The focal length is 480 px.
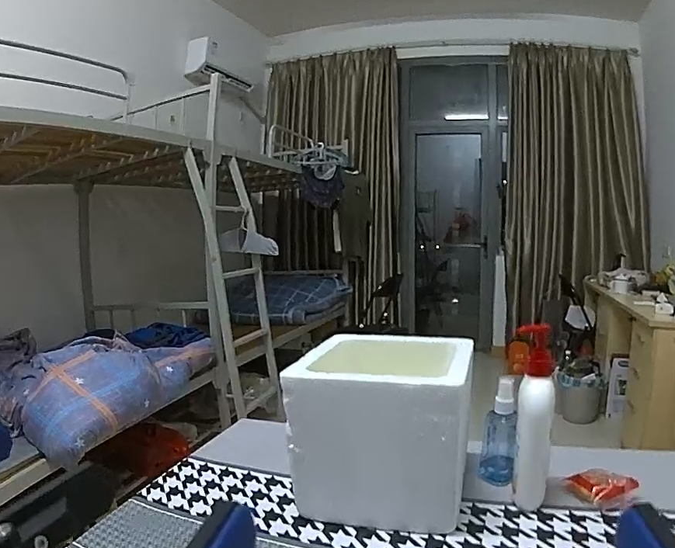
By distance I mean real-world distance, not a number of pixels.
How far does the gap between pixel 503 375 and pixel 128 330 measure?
102.60 inches

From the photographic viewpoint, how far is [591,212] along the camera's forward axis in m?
3.462

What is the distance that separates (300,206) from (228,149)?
6.669 ft

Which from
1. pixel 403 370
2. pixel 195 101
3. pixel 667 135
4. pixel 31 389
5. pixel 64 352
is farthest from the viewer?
pixel 195 101

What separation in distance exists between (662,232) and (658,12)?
1.824 m

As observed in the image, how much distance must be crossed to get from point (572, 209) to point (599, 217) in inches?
9.05

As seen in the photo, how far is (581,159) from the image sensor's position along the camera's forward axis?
11.366ft

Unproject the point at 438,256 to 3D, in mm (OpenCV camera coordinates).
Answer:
(873, -161, 4116)

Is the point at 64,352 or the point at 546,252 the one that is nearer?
the point at 64,352

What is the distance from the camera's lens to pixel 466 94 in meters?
3.953

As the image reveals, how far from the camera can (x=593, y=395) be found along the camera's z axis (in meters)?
2.293

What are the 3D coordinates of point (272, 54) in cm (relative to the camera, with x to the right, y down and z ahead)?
(-73.0, -220.7, 440.2)

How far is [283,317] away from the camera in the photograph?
3331 mm

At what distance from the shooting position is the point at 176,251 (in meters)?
3.363

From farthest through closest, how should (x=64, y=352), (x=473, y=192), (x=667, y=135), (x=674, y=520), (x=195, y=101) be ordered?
(x=473, y=192)
(x=195, y=101)
(x=667, y=135)
(x=64, y=352)
(x=674, y=520)

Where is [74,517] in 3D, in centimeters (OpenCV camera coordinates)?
(-8.6, 6.8, 11.8)

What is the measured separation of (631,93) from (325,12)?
273.5cm

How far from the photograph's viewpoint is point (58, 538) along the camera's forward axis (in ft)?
0.360

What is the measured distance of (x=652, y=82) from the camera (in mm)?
3026

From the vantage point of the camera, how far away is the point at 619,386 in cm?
227.3

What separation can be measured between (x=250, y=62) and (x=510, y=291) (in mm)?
3168

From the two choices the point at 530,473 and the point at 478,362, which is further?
the point at 478,362
